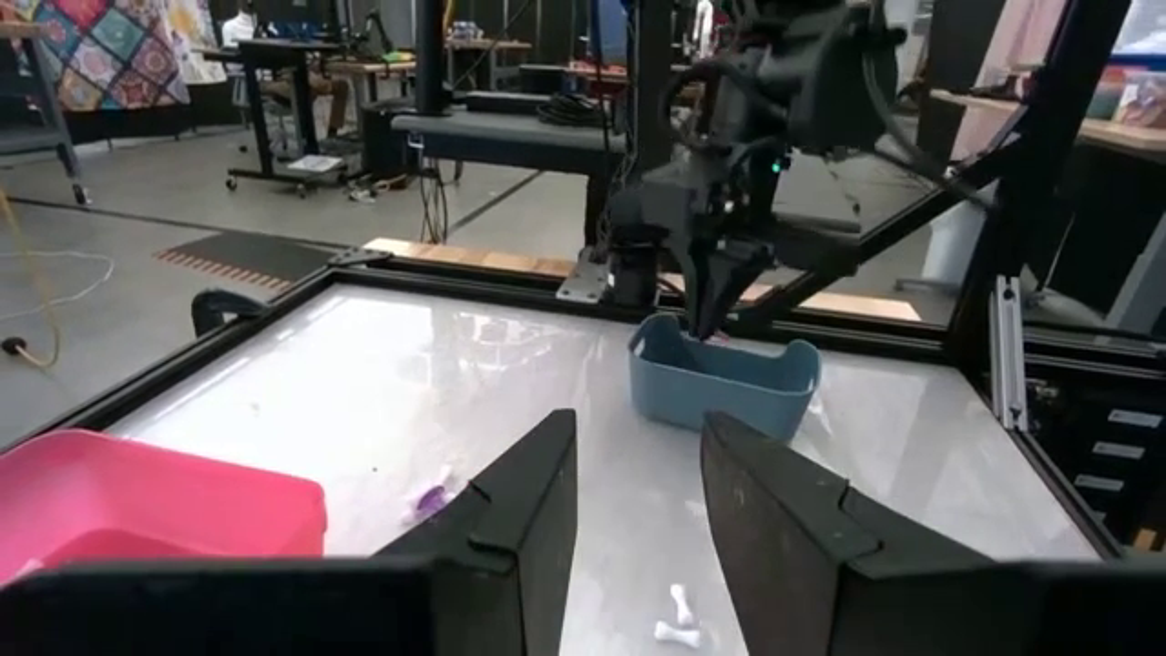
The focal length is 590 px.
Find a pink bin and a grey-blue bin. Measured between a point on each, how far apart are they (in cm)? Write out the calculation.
Pink bin: at (106, 498), depth ≈ 35.1 cm
Grey-blue bin: at (695, 376), depth ≈ 45.9 cm
Difference in the image plane ≈ 37.8 cm
Depth difference = 45.9 - 35.1 = 10.8 cm
Straight-line distance = √(difference in the image plane² + depth difference²) = √(37.8² + 10.8²) = 39.3 cm
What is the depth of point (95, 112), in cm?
471.7
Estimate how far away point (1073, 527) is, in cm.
41.6
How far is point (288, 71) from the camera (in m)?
4.099
